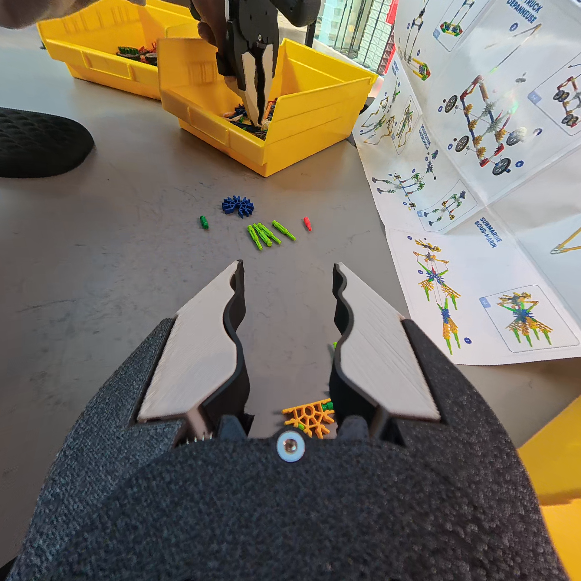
The 3D distance between the surface at 314,125 and the surface at 159,180 comes to 9.3 inches.
The photo places the surface at 147,138 at a depth of 14.4 inches.
The surface at 267,182 and the surface at 554,180 sit about 12.8 inches from each other.
